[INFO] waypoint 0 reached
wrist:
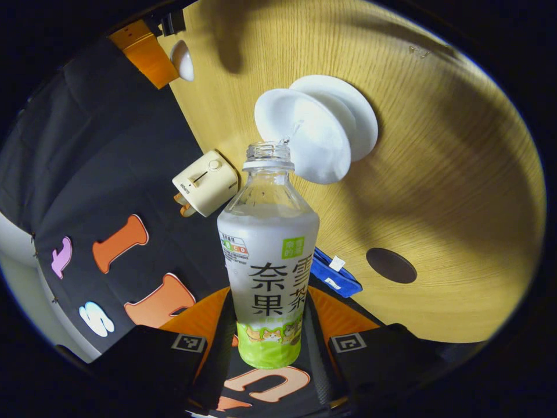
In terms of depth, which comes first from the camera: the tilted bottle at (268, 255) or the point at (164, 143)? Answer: The tilted bottle at (268, 255) is the nearer one.
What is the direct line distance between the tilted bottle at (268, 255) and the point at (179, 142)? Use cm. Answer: Close to 88.6 centimetres.
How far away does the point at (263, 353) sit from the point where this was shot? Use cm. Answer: I'd estimate 10.4 centimetres.
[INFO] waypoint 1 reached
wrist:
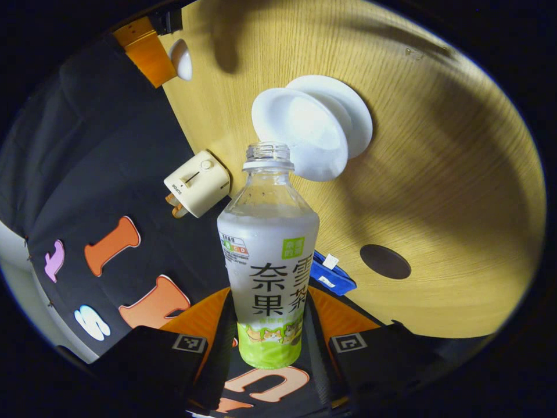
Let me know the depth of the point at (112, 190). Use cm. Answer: About 54.4 centimetres from the camera.
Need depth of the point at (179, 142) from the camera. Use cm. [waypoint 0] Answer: Estimated at 74.1 centimetres.
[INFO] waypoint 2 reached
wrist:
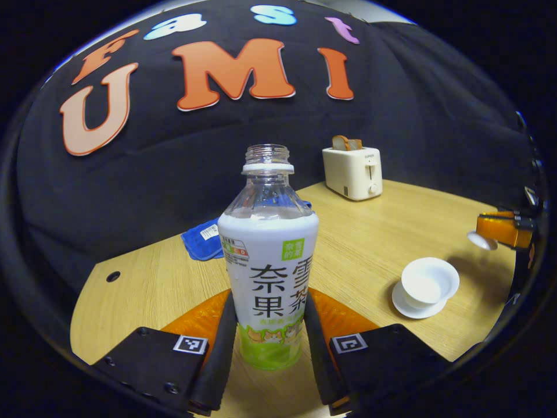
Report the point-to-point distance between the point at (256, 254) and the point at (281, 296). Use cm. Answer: Roughly 3.5 centimetres.
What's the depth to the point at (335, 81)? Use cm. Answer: Depth: 56.1 centimetres.
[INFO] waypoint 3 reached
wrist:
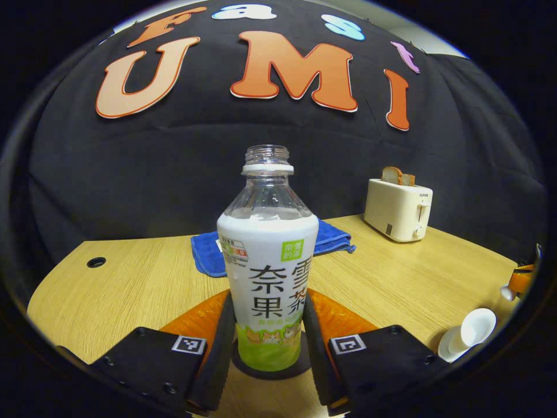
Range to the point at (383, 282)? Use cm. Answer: The point at (383, 282) sits about 27.0 centimetres away.
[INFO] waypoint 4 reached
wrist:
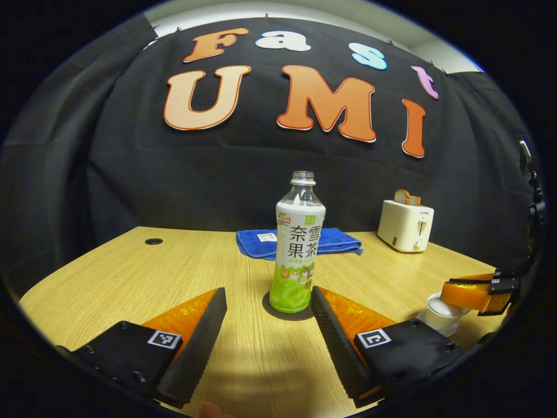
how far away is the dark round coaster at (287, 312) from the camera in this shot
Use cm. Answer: It's roughly 23.0 centimetres from the lens.
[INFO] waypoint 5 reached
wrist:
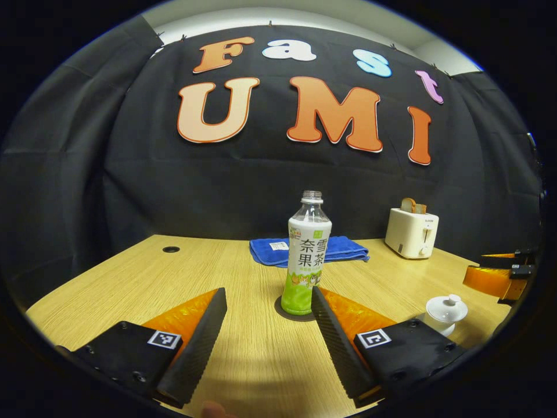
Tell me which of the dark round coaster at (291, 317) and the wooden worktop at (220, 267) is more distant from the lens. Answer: My answer is the wooden worktop.
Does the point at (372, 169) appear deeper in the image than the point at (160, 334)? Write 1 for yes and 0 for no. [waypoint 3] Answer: 1
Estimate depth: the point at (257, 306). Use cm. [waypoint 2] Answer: 9.6 centimetres or so.
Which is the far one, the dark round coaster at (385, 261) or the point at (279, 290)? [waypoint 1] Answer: The dark round coaster at (385, 261) is further away.
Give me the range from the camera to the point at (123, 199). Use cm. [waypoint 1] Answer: 57.0 centimetres, roughly.
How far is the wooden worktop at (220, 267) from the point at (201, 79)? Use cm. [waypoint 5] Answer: They're about 79.6 centimetres apart.
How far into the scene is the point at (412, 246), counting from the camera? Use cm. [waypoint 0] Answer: Approximately 20.2 centimetres.
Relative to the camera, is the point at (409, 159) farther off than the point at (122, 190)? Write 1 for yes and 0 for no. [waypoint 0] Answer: 0
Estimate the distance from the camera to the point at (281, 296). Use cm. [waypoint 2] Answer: Looks like 9.4 centimetres.
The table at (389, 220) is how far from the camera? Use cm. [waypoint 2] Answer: I'd say 41.8 centimetres.
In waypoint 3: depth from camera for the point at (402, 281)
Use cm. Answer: 26.3 centimetres.
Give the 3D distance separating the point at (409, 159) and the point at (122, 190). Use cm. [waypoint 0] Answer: roughly 89.5 centimetres
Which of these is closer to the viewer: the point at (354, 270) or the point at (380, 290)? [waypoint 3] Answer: The closer one is the point at (380, 290).
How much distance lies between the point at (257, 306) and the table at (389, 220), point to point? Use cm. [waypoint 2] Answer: Somewhere around 44.0 centimetres.
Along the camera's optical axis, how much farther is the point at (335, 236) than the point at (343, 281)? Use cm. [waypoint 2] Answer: Around 13.2 centimetres deeper.
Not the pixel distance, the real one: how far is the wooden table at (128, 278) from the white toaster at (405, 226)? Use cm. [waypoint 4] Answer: 73.1 centimetres
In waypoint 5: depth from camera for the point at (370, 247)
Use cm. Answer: Roughly 62.2 centimetres from the viewpoint.
